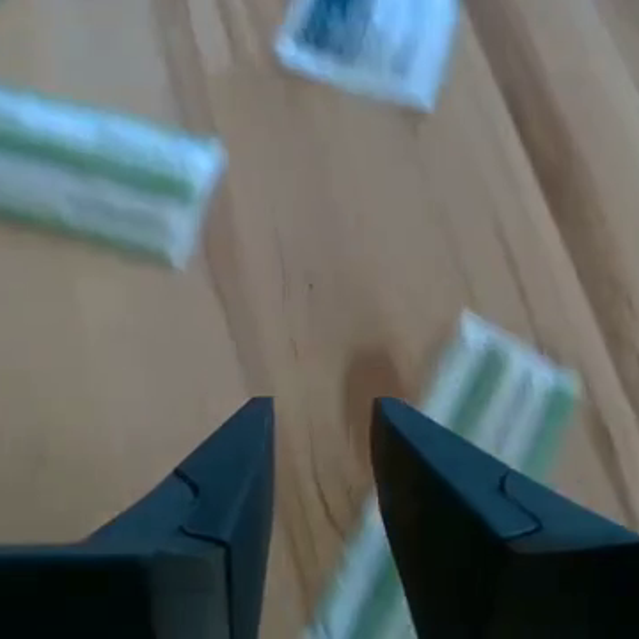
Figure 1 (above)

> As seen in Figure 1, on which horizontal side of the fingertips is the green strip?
left
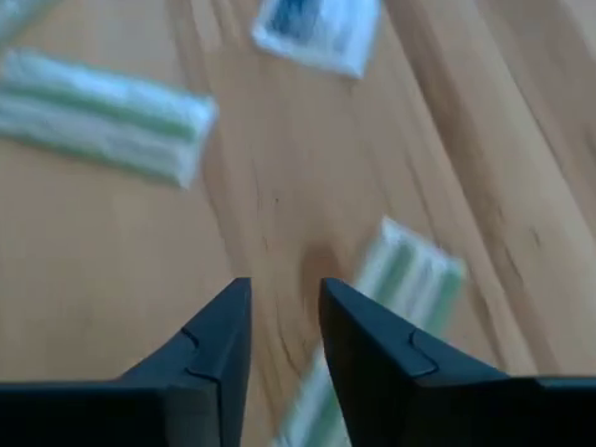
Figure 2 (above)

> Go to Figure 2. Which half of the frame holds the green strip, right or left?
left
